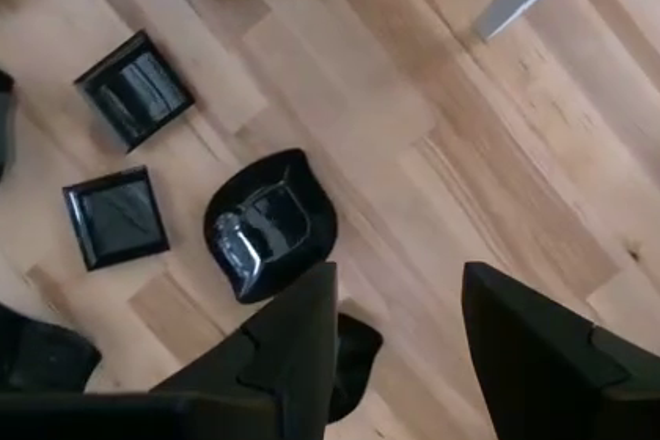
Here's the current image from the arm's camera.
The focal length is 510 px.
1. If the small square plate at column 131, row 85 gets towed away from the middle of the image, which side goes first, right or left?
left
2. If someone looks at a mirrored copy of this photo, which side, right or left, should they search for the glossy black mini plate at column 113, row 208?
right
